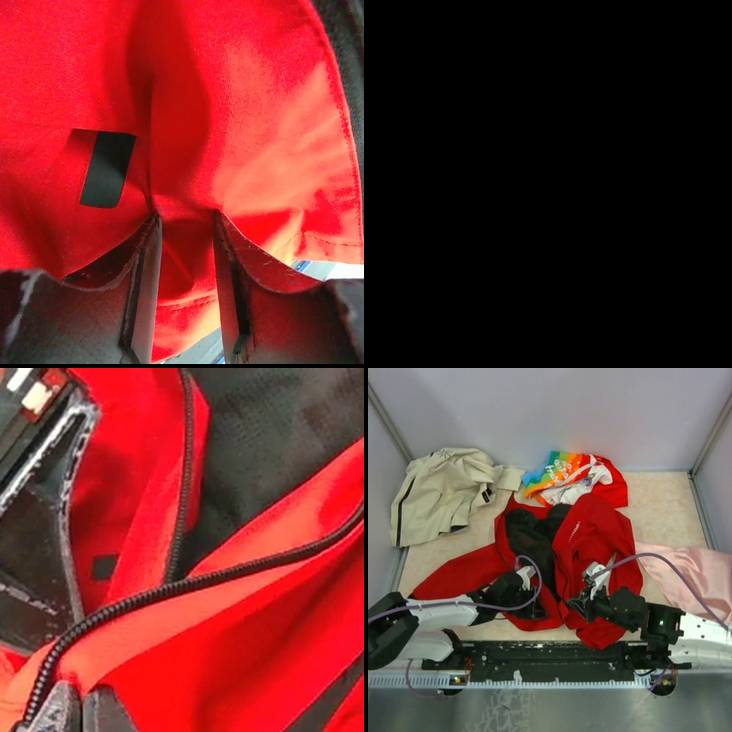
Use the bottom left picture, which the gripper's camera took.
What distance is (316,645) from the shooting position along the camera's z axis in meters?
0.266

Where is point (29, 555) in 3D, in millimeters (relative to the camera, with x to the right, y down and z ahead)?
(-58, 2, 254)

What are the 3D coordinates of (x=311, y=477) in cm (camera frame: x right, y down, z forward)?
(5.2, -2.9, 28.6)

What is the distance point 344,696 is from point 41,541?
0.131 meters

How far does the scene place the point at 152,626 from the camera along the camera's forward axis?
156 millimetres

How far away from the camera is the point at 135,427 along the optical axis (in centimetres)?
32.3

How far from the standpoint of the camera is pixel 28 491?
0.788 ft

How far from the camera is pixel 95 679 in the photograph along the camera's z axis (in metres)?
0.137

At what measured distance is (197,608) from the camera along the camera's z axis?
0.544 ft

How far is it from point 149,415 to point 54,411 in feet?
0.309

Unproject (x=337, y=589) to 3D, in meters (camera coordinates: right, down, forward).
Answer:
(0.059, 0.016, 0.267)

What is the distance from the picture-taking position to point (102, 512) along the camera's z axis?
339 millimetres

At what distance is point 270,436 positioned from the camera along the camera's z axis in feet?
0.944

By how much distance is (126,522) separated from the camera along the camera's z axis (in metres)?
0.336
